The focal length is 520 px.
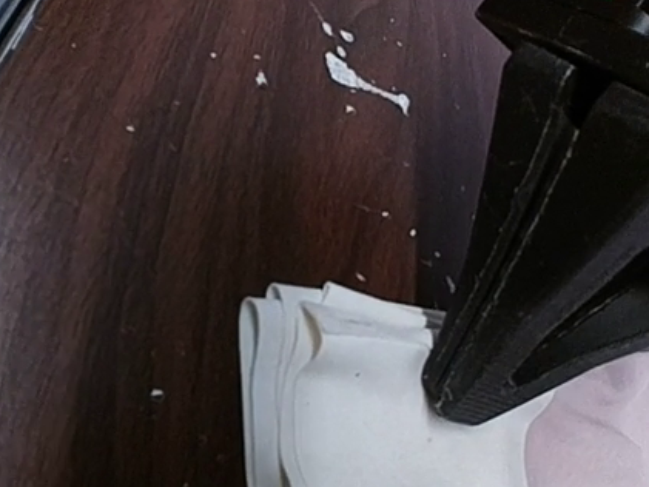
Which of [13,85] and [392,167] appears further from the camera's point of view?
[392,167]

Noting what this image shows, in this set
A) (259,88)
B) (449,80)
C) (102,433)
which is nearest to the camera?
(102,433)

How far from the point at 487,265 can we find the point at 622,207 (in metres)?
0.03

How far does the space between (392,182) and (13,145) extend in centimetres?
9.7

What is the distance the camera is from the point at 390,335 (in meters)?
0.12

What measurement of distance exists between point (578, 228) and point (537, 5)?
0.154 ft

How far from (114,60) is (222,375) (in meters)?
0.07

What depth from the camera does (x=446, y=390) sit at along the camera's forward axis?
108mm

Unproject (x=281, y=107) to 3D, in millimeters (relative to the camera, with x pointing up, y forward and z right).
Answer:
(35, 131, -11)

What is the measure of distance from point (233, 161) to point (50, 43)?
5.1cm

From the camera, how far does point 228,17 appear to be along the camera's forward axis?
133 millimetres

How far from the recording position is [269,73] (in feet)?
0.44

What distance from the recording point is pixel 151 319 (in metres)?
0.09

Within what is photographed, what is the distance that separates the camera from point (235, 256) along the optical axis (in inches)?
4.29

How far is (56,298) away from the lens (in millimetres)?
85

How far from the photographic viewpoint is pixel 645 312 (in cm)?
9.7

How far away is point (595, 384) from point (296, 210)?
121mm

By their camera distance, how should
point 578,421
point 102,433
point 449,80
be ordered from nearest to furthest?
point 102,433 → point 578,421 → point 449,80

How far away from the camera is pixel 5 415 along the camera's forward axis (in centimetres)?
7.3

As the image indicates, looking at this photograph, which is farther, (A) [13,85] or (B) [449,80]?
(B) [449,80]

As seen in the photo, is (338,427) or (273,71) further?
(273,71)

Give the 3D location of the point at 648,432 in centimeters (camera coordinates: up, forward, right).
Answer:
(-7.3, 17.5, 13.2)

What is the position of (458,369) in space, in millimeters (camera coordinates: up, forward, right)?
(-25, 103, 28)
